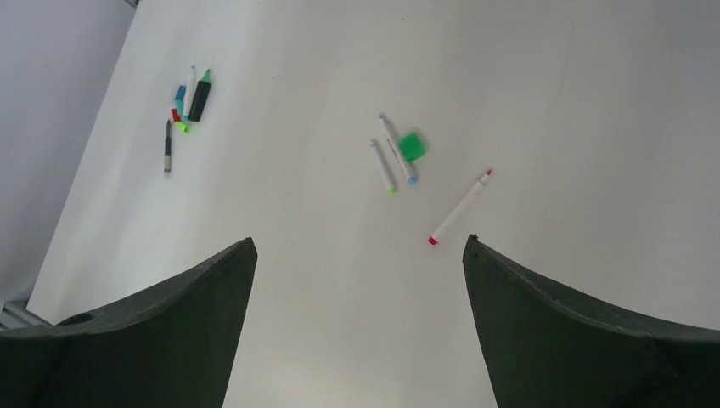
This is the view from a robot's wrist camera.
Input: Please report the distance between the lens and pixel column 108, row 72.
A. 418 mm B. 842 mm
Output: B
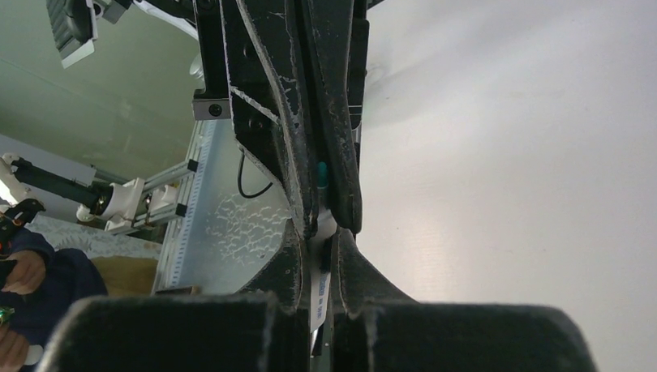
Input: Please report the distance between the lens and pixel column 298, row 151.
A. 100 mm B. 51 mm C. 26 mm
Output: A
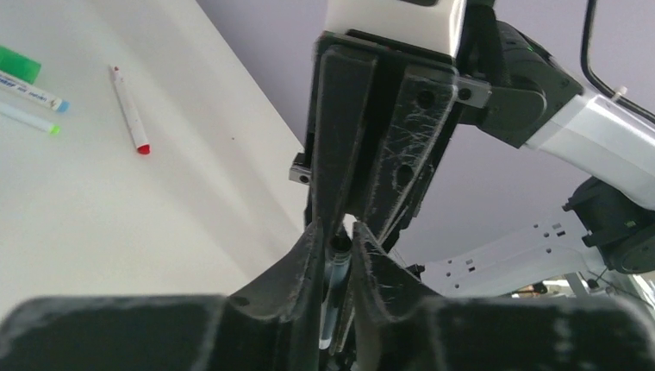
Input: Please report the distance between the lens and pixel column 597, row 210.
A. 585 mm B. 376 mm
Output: B
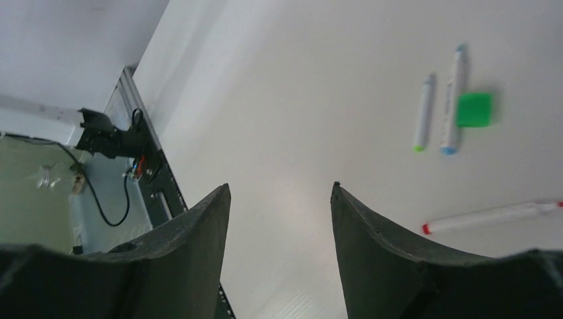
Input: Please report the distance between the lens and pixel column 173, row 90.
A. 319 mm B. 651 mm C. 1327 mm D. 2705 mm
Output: B
